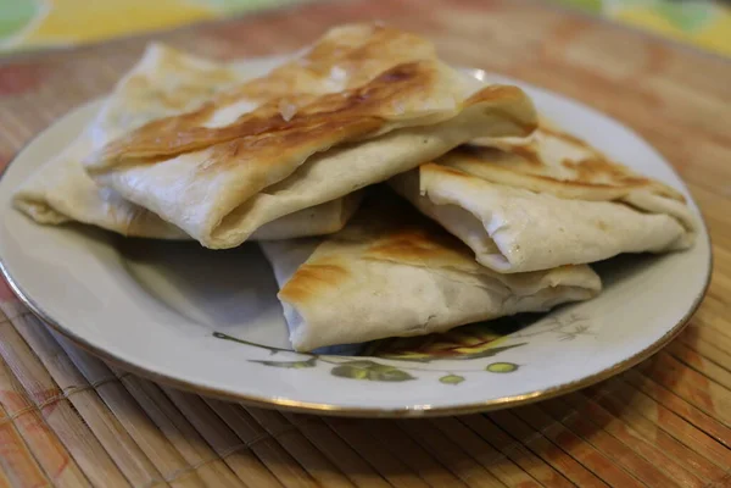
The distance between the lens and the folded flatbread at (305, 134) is 31.9 centimetres.
